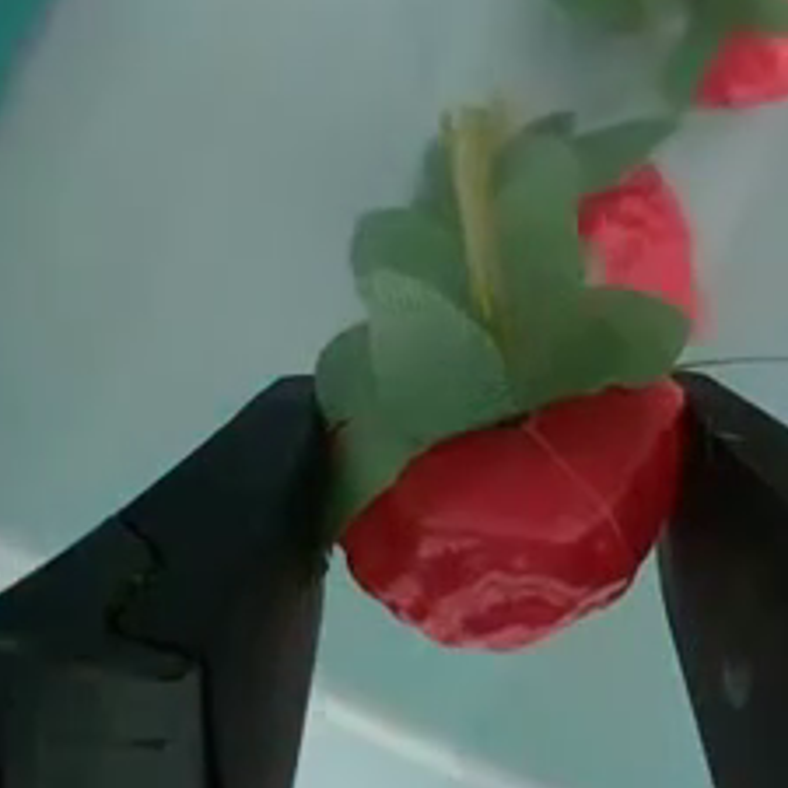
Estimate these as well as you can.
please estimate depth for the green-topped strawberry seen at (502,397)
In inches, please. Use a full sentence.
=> The range from the camera to the green-topped strawberry seen at (502,397) is 3.4 in.
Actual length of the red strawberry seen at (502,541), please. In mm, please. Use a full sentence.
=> Lengthwise, the red strawberry seen at (502,541) comes in at around 26 mm.
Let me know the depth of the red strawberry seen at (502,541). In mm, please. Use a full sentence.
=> Measured from the camera, the red strawberry seen at (502,541) is 85 mm away.
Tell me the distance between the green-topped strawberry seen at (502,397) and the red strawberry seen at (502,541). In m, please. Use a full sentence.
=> The Euclidean distance from the green-topped strawberry seen at (502,397) to the red strawberry seen at (502,541) measures 0.011 m.
